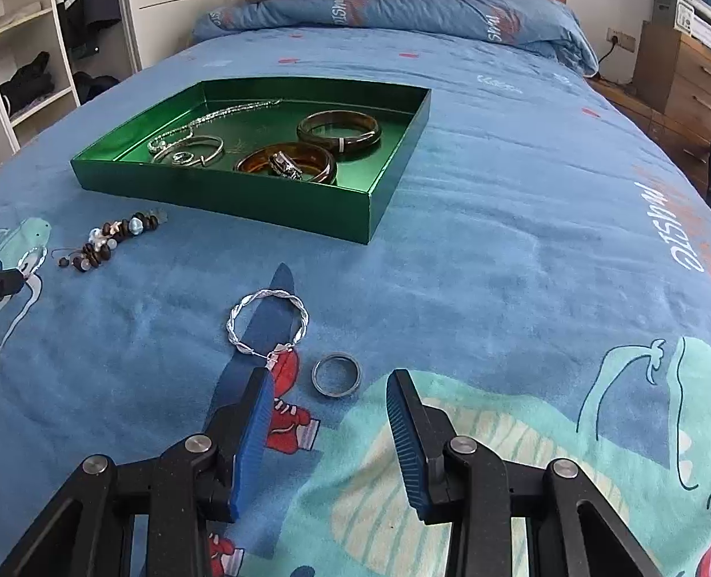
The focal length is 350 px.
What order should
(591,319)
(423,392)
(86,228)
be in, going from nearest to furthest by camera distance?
(423,392) < (591,319) < (86,228)

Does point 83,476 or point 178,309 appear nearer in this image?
point 83,476

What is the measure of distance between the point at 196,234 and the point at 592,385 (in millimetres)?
240

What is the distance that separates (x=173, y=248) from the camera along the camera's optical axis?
20.1 cm

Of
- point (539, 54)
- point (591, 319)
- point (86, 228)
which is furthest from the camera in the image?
point (539, 54)

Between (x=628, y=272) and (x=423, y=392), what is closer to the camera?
(x=423, y=392)

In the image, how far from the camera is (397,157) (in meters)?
0.220

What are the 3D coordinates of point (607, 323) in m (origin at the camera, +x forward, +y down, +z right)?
(0.162, 0.020, 0.143)

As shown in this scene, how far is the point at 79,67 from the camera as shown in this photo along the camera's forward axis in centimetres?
100.1

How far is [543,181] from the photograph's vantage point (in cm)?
26.3

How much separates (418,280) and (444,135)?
20.0 cm

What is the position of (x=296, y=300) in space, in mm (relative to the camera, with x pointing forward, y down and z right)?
(171, 6, -29)

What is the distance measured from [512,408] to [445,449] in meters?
0.070

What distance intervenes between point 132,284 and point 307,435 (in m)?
0.141

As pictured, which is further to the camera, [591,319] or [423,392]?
[591,319]

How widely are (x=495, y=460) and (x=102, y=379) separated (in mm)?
176

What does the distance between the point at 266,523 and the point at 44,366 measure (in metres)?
0.161

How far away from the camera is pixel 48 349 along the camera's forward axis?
0.501ft

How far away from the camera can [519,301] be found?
0.174 meters

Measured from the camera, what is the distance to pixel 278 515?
109 millimetres

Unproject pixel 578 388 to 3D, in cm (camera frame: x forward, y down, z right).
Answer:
(13.4, 4.6, 10.4)

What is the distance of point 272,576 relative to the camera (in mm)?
91

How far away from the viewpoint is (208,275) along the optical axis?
18.4 centimetres
